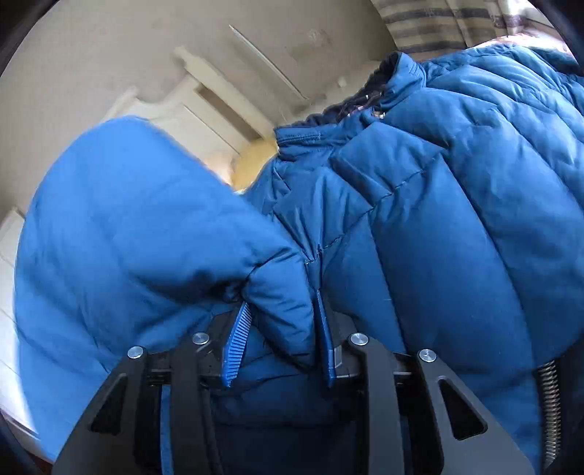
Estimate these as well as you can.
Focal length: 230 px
Operator: What's the distance from my viewpoint to the surface at (213, 331)?
Robot: I'd estimate 7.6 cm.
Operator: how far away is the surface at (253, 159) from the camera in this shot
Robot: Its depth is about 85.7 cm.
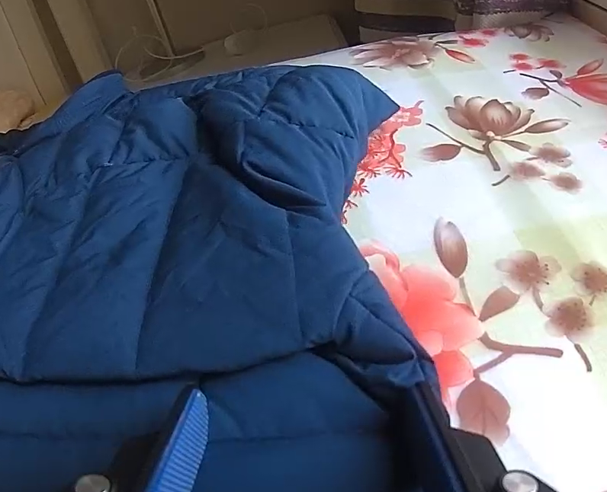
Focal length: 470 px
Operator: What's the distance from my viewpoint to the surface at (164, 302)?
Robot: I'd estimate 14.5 cm.
Operator: how far away is the surface at (260, 146) from the camera in this shot
Robot: Its depth is about 18.9 cm.
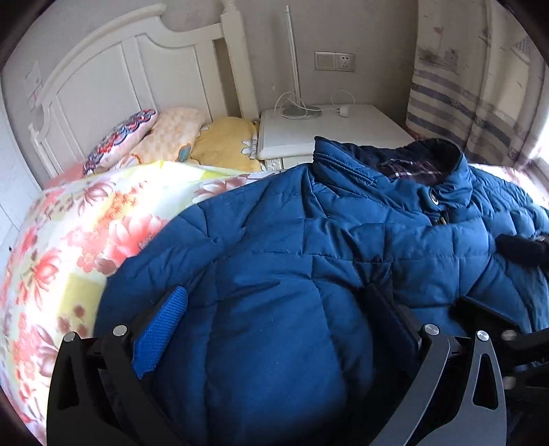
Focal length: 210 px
Operator: What's the distance from my viewpoint to the surface at (182, 336)?
Robot: I'd estimate 8.9 cm.
Operator: how far away is the surface at (242, 377) from the camera in this shot
Robot: Its depth is about 7.0 cm.
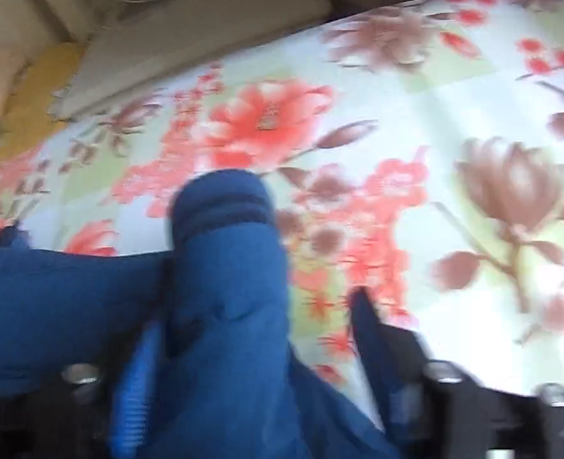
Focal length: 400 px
Operator: What's the distance from my viewpoint to the surface at (326, 293)?
Robot: I'd estimate 16.3 cm.
Operator: how far away is the surface at (92, 81) from the camera in this shot
Robot: Its depth is about 64.0 cm.
